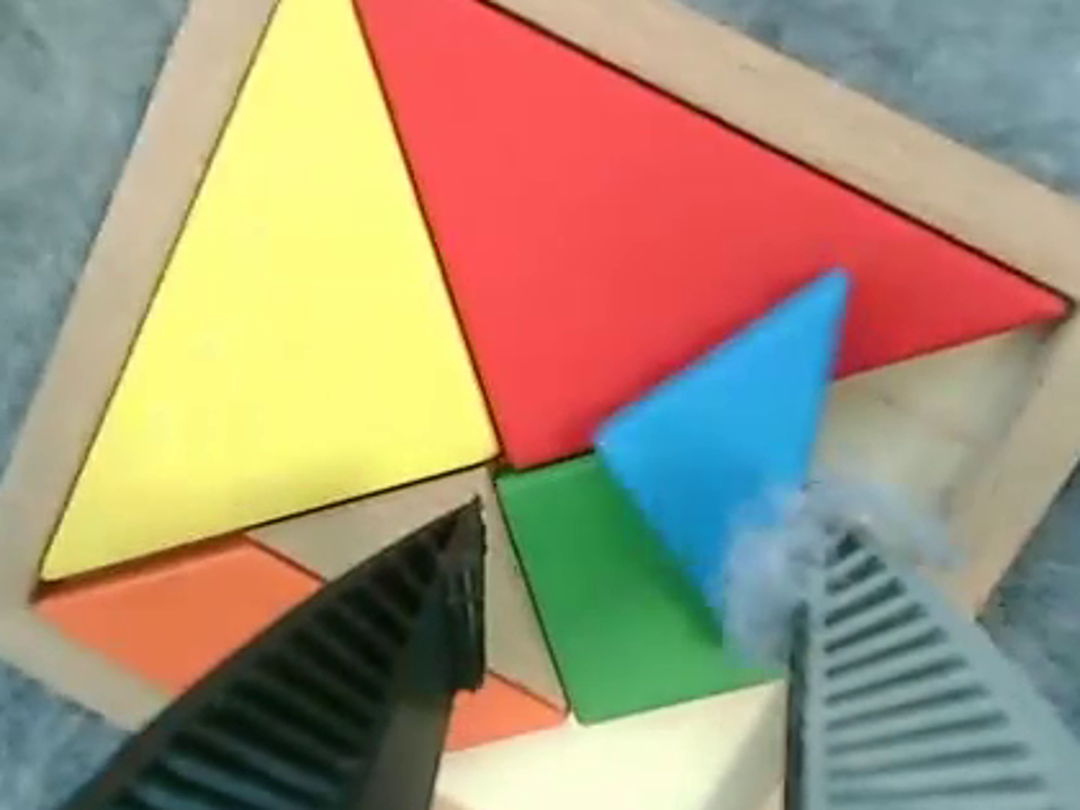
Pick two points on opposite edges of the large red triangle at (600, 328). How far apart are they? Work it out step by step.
Real size ≈ 4.8 cm
Opposite edges: (532, 463), (707, 117)
Size in the image = √((707 − 532)² + (463 − 117)²) = 388 px
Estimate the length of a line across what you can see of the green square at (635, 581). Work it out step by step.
Real size ≈ 3.5 cm
Opposite edges: (592, 457), (678, 702)
Size in the image = √((678 − 592)² + (702 − 457)²) = 260 px
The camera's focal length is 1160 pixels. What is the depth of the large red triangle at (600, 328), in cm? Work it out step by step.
Distance from the camera = focal length × real size ÷ size in the image = 1160 × 4.8 ÷ 388 = 14.4 cm
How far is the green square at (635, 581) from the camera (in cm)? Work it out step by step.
Distance from the camera = focal length × real size ÷ size in the image = 1160 × 3.5 ÷ 260 = 15.6 cm
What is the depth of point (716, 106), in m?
0.137
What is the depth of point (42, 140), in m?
0.160
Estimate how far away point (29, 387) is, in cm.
16.8
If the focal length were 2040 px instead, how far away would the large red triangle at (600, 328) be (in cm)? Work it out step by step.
Distance from the camera = focal length × real size ÷ size in the image = 2040 × 4.8 ÷ 388 = 25.2 cm
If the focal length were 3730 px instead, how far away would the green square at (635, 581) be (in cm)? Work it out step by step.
Distance from the camera = focal length × real size ÷ size in the image = 3730 × 3.5 ÷ 260 = 50.2 cm
